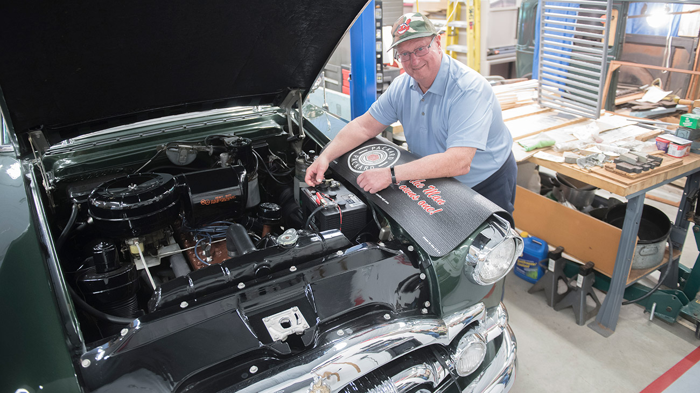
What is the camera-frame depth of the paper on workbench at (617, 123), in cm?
292.0
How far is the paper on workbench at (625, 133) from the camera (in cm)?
270.1
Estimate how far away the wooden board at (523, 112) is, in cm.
322.1
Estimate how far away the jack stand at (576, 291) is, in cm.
248.6
